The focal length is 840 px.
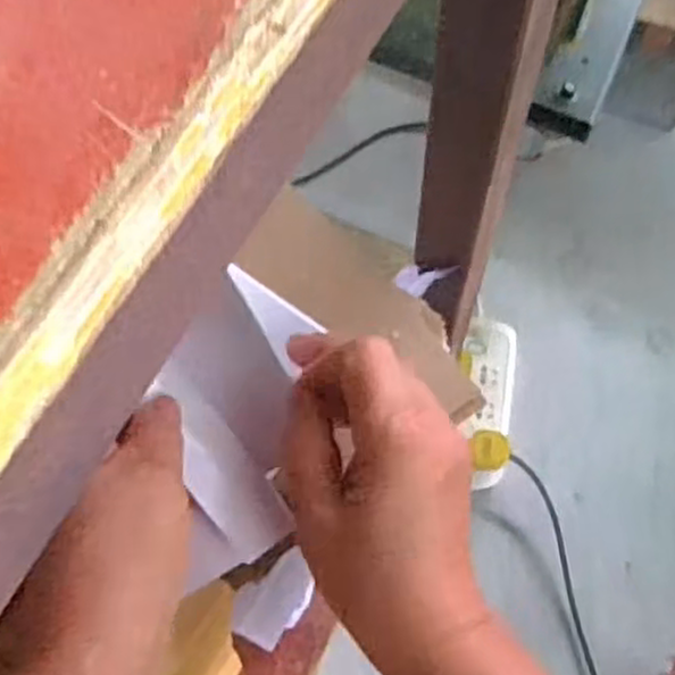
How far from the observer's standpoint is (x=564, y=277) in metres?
1.072

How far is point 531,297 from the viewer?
1062 mm

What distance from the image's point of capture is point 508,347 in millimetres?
1002

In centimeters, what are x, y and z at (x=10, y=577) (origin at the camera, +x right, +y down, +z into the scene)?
(-4.7, 3.5, 12.9)

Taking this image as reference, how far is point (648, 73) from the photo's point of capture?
3.453 feet

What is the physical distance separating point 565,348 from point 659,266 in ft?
0.566

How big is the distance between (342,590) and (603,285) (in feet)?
2.738

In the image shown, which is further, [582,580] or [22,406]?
[582,580]

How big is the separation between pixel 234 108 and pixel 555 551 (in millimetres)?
914

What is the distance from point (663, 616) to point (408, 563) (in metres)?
0.722

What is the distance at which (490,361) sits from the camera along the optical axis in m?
1.001

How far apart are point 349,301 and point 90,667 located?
0.221 meters

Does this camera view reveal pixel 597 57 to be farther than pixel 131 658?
Yes

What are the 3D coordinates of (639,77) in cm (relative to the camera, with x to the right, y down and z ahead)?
(39.9, -34.3, 106.2)

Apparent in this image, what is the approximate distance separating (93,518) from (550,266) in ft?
2.854

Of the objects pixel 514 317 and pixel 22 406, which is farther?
pixel 514 317

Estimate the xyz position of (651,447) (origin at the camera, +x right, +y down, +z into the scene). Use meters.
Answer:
(0.385, 0.134, 1.004)

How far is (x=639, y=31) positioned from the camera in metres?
1.019

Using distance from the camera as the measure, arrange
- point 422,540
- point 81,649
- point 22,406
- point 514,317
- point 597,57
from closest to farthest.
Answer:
1. point 22,406
2. point 81,649
3. point 422,540
4. point 597,57
5. point 514,317

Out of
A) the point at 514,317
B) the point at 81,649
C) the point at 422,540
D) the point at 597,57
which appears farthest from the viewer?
the point at 514,317

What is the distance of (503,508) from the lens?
947 millimetres

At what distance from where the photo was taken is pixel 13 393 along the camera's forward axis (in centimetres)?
7.4

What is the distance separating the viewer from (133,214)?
80mm
